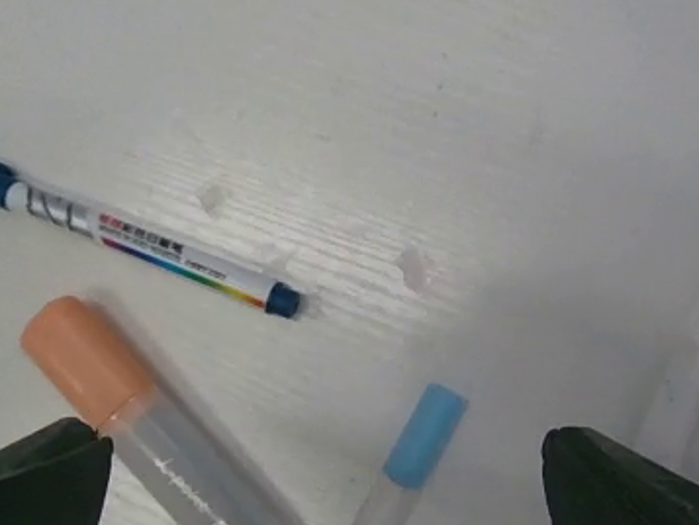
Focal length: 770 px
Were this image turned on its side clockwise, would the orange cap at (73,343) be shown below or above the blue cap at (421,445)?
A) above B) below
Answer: A
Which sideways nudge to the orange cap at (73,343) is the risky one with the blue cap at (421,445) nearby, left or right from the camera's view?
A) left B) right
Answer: B
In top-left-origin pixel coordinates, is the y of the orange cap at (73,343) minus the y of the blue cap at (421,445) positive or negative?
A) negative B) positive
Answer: A
